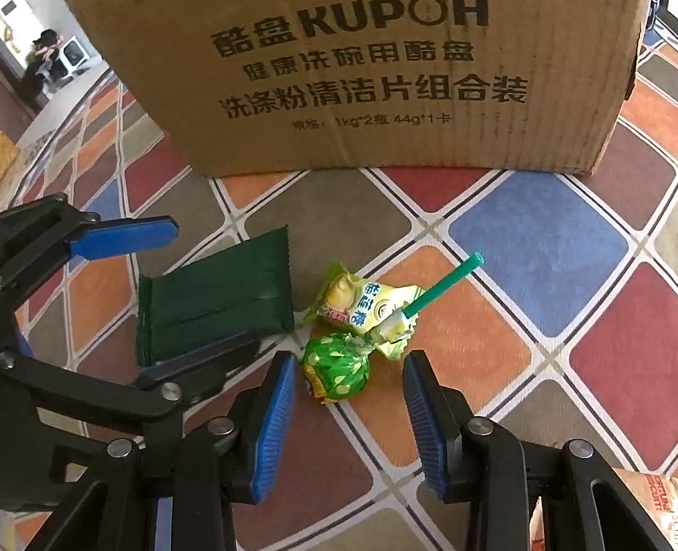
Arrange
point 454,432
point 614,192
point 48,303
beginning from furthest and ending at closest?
point 48,303 → point 614,192 → point 454,432

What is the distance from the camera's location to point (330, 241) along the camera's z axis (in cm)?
16.3

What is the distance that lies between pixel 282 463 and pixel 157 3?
0.186 meters

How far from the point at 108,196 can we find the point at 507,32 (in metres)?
0.302

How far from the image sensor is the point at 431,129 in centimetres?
13.8

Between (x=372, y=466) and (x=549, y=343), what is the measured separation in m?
0.081

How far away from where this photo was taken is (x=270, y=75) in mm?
124

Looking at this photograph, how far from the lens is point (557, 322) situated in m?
0.117

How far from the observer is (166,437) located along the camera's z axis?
9.0 cm

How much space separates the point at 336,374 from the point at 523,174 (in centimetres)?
12.7

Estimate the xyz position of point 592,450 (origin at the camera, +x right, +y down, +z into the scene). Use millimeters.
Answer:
(61, 43, 60)

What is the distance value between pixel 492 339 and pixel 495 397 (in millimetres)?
23

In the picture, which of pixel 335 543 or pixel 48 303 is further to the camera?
pixel 48 303

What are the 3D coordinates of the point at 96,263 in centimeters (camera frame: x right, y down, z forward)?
(-17.8, -0.7, 21.2)

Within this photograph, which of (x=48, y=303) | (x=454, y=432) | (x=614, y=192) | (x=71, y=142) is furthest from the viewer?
(x=71, y=142)

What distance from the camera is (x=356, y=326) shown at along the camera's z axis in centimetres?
12.4

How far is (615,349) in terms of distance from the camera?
4.10 inches

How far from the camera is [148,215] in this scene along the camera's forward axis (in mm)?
215

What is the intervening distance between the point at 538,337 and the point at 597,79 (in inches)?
4.01

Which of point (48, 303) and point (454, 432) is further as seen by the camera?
point (48, 303)

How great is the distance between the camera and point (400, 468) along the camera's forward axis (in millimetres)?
112

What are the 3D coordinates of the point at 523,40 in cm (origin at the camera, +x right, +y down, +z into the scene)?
(6.1, -7.8, 8.5)

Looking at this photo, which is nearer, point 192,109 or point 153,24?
point 153,24
